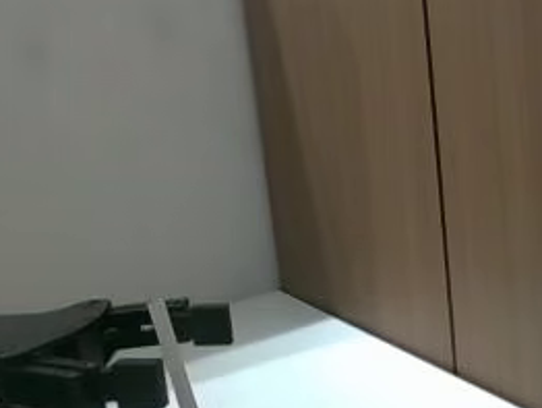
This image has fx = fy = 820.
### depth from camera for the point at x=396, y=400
0.710 m.

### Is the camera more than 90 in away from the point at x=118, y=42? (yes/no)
No.

